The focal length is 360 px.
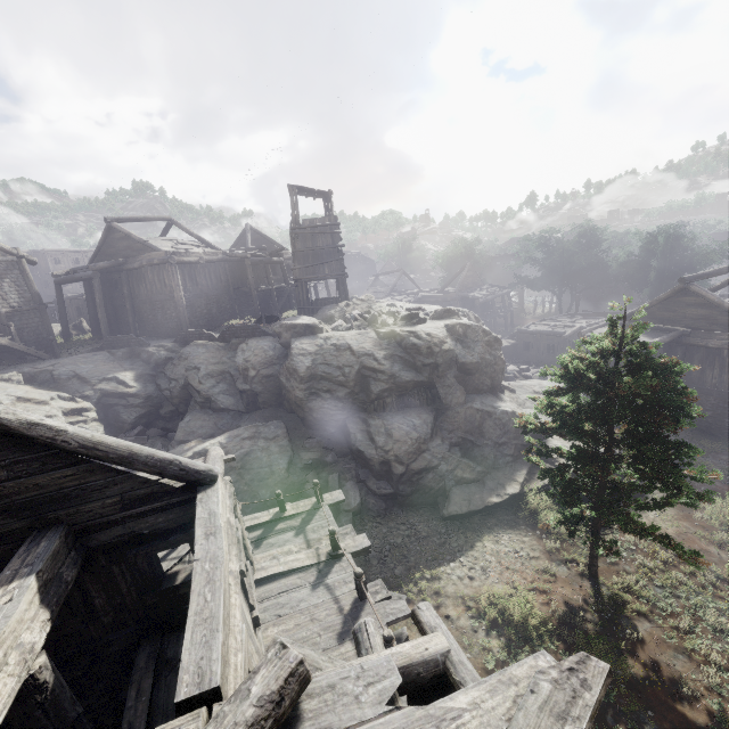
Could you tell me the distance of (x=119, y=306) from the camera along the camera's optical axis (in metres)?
27.3

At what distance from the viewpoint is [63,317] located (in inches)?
1056

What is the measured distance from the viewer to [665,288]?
36719mm

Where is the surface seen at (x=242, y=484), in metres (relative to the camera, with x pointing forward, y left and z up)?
(14.26, 4.79, -4.70)

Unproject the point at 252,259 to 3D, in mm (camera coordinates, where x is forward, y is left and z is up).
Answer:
(28438, 8753, 8220)

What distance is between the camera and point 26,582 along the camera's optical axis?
197 inches

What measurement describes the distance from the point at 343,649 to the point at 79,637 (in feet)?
16.9

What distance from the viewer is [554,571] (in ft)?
37.4

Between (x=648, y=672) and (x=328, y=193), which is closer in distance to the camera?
(x=648, y=672)

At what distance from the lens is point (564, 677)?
3.37 m

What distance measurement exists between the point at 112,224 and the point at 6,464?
25.4 meters

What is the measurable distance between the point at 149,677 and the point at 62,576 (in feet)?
8.77

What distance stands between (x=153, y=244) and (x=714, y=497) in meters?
32.3

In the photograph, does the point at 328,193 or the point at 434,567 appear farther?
the point at 328,193

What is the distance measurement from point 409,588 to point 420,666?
8.17m

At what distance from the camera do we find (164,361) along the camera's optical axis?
73.3ft

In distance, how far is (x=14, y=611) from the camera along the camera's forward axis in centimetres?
460

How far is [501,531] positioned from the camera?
1316cm

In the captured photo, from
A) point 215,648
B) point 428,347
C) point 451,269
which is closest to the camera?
point 215,648

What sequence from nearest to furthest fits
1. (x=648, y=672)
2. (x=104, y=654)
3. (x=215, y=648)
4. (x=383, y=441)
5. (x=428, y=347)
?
1. (x=215, y=648)
2. (x=104, y=654)
3. (x=648, y=672)
4. (x=383, y=441)
5. (x=428, y=347)

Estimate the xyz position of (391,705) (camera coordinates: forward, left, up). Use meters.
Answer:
(3.43, -0.25, -3.21)

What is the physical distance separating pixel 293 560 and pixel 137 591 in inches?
128

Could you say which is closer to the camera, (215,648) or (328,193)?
(215,648)
